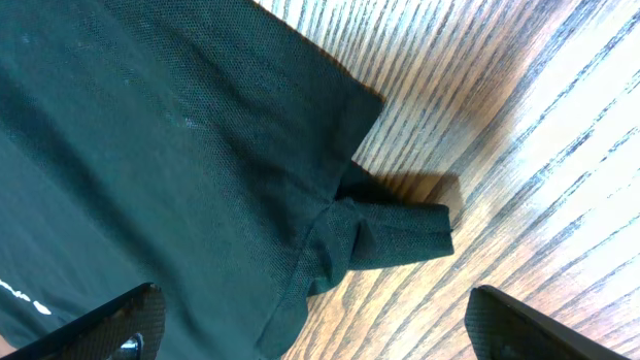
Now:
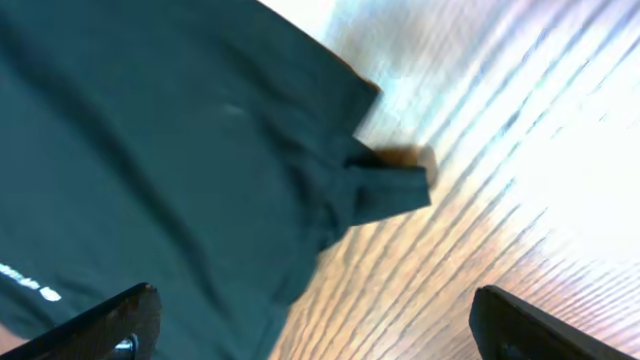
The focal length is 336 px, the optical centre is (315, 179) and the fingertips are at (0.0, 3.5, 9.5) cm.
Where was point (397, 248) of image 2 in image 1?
[409, 296]
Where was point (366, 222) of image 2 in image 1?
[366, 268]
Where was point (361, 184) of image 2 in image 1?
[359, 220]
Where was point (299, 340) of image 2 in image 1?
out of view
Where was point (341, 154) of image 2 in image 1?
[331, 181]
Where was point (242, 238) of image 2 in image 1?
[220, 275]
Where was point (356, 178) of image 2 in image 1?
[352, 213]
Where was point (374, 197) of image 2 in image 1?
[376, 238]
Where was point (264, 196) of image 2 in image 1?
[238, 228]
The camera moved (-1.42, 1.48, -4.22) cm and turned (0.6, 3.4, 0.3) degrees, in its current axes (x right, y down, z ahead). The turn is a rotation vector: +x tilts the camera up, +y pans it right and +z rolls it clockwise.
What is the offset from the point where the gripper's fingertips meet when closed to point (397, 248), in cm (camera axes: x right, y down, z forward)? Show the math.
In image 1: (409, 296)
Lens distortion: small
Without the rotation = (409, 296) rotated by (-0.6, -3.4, -0.3) degrees = (389, 298)
Disparity in y = 298 - 248 = 50 px
Pixels from centre = 298 - 179 = 119 px
Depth = (focal length * move down - pixels from centre * move ahead) / disparity = (336 * 1.48 - 119 * (-4.22)) / 50 = (497.28 - (-502.18)) / 50 = 999.46 / 50 = 20.0 cm
Right of the camera = (x - centre x) * depth / focal length = (397 - 315) * 20.0 / 336 = 4.9 cm
Down from the camera = (y - centre y) * depth / focal length = (248 - 179) * 20.0 / 336 = 4.1 cm
Offset = (right, down, depth) - fingertips = (4.9, 4.1, 20.0) - (0.0, 3.5, 9.5) = (4.9, 0.6, 10.5) cm
Would closing now pinch that exact spot? no
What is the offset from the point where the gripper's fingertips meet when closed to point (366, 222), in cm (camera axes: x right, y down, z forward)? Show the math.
In image 1: (366, 268)
Lens distortion: small
Without the rotation = (366, 268) rotated by (-0.6, -3.4, -0.3) degrees = (346, 271)
Disparity in y = 271 - 222 = 49 px
Pixels from centre = 271 - 179 = 92 px
Depth = (focal length * move down - pixels from centre * move ahead) / disparity = (336 * 1.48 - 92 * (-4.22)) / 49 = (497.28 - (-388.24)) / 49 = 885.52 / 49 = 18.1 cm
Right of the camera = (x - centre x) * depth / focal length = (366 - 315) * 18.1 / 336 = 2.7 cm
Down from the camera = (y - centre y) * depth / focal length = (222 - 179) * 18.1 / 336 = 2.3 cm
Offset = (right, down, depth) - fingertips = (2.7, 2.3, 18.1) - (0.0, 3.5, 9.5) = (2.7, -1.2, 8.6) cm
Would closing now pinch that exact spot? no
